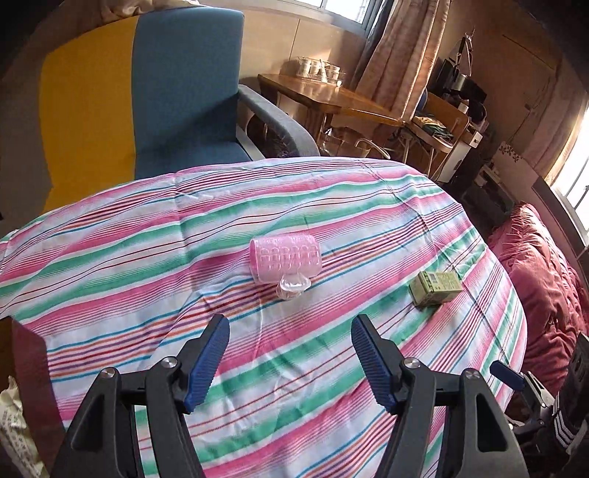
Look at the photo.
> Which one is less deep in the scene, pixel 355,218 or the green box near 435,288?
green box near 435,288
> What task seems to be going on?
Picking up tabletop objects
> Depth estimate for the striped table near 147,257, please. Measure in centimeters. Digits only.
19.9
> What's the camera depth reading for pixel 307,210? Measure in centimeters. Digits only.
28.7
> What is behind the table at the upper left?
A chair
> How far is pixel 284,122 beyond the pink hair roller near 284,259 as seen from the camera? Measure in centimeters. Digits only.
28.7
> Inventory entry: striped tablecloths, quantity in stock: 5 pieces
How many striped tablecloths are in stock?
There are 5 pieces in stock.
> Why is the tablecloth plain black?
The tablecloth isn't plain black; it has colorful stripes on white.
